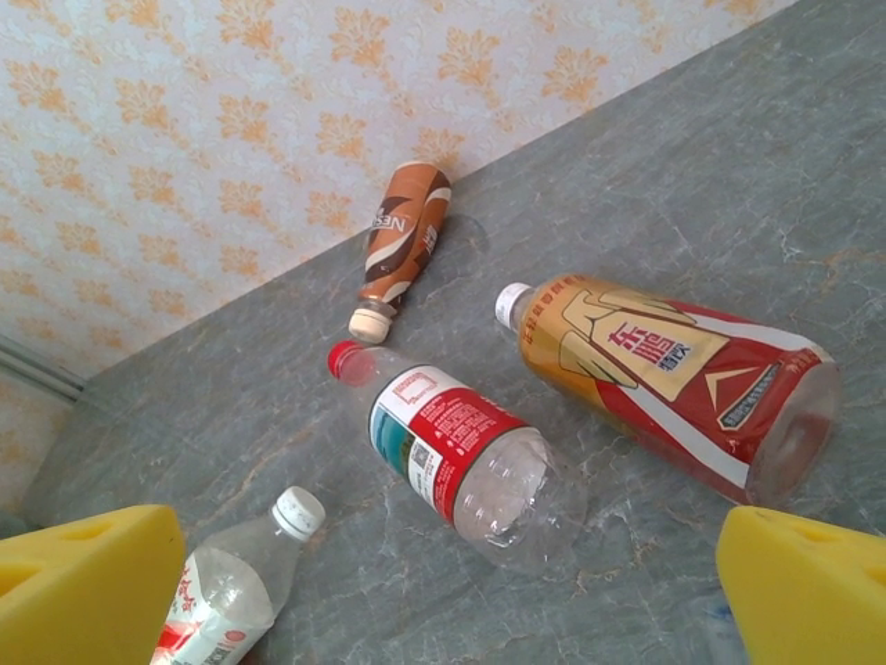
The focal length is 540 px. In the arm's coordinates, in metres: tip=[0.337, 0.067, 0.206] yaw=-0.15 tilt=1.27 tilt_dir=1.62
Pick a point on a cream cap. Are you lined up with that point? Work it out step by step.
Cream cap: at (368, 326)
Spot straight below the gripper: below the image
Offset right in the image ≈ -0.179 m
Offset up in the image ≈ 0.268 m
Image right, in the arm's axes = (cos(yaw), sin(yaw)) = (cos(-0.15), sin(-0.15)) = (0.989, -0.149)
Image up, in the arm's axes = (-sin(yaw), cos(yaw)) = (0.149, 0.989)
Move = offset right * image right + offset up * image up = -0.179 * (0.989, -0.149) + 0.268 * (0.149, 0.989) = (-0.137, 0.292) m
Goal = tip + move = (0.337, 0.067) + (-0.137, 0.292) = (0.200, 0.359) m
Length of the move = sqrt((-0.137)^2 + 0.292^2) = 0.323 m
Lined up (within 0.02 m)? 0.323 >= 0.02, so no
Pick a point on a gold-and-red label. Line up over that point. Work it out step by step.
Gold-and-red label: at (665, 381)
Spot straight below the gripper: below the image
Offset right in the image ≈ 0.028 m
Offset up in the image ≈ 0.102 m
Image right, in the arm's axes = (cos(yaw), sin(yaw)) = (cos(-0.15), sin(-0.15)) = (0.989, -0.149)
Image up, in the arm's axes = (-sin(yaw), cos(yaw)) = (0.149, 0.989)
Move = offset right * image right + offset up * image up = 0.028 * (0.989, -0.149) + 0.102 * (0.149, 0.989) = (0.043, 0.097) m
Goal = tip + move = (0.337, 0.067) + (0.043, 0.097) = (0.380, 0.164) m
Length of the move = sqrt(0.043^2 + 0.097^2) = 0.106 m
Already lined up (within 0.02 m)? 0.106 >= 0.02, so no
